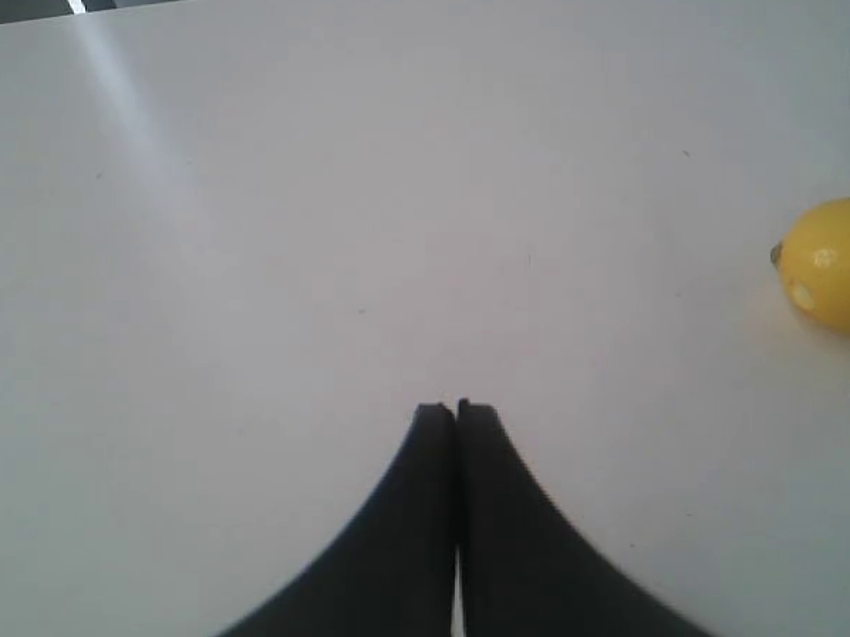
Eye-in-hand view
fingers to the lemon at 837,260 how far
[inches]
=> 8.1 in.
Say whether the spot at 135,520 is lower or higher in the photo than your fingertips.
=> Lower.
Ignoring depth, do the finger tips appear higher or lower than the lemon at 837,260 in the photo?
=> Lower.
